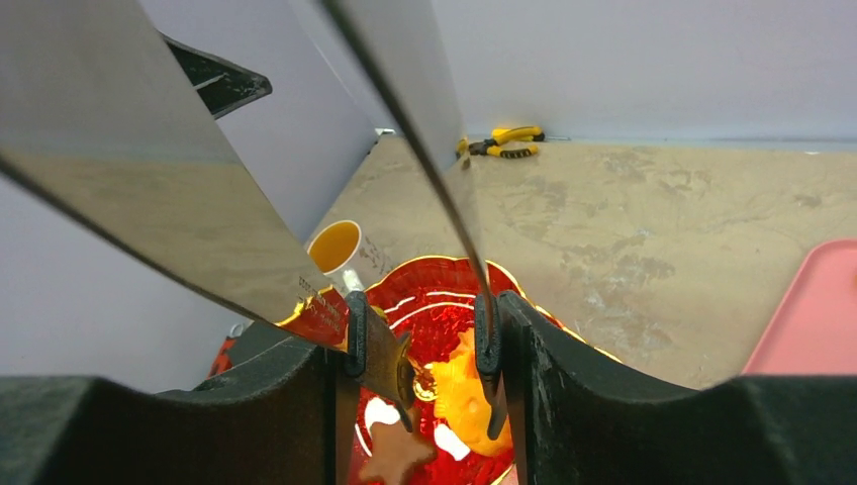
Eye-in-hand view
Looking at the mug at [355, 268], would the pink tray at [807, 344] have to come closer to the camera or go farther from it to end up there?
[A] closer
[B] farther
B

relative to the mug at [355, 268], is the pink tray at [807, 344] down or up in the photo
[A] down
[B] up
A

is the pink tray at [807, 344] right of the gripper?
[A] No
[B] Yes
B

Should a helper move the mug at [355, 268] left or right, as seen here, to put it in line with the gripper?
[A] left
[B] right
B

